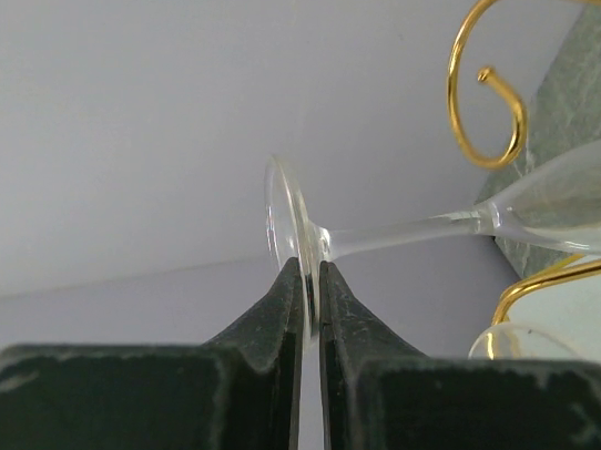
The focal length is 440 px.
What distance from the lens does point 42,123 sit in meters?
0.403

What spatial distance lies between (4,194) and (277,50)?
311mm

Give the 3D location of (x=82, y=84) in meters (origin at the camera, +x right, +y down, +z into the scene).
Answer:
(-0.193, -0.124, 0.385)

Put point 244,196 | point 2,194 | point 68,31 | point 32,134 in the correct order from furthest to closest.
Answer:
1. point 244,196
2. point 2,194
3. point 32,134
4. point 68,31

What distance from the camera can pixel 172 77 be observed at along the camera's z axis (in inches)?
15.78

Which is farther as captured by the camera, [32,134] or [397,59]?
[397,59]

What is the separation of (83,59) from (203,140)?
0.434 ft

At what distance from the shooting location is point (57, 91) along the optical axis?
1.260ft

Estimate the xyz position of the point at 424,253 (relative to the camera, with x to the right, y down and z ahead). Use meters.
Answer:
(0.188, 0.043, 0.655)

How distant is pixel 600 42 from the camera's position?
1.424ft

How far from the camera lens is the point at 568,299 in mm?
395

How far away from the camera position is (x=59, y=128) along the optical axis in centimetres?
41.0

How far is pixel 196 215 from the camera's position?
0.536 metres

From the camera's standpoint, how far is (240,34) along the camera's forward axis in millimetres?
387

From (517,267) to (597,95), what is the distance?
25.7 centimetres

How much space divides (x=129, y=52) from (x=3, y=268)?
318mm

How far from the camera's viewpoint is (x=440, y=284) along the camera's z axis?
0.619 meters

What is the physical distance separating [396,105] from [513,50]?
145mm

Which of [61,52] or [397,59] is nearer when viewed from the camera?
[61,52]

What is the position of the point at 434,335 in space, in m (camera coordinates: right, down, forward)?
(0.175, 0.144, 0.564)

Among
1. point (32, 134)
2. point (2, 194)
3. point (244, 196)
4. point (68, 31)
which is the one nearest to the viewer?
point (68, 31)

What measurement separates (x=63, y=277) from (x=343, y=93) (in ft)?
1.351

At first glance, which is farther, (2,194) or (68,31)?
(2,194)
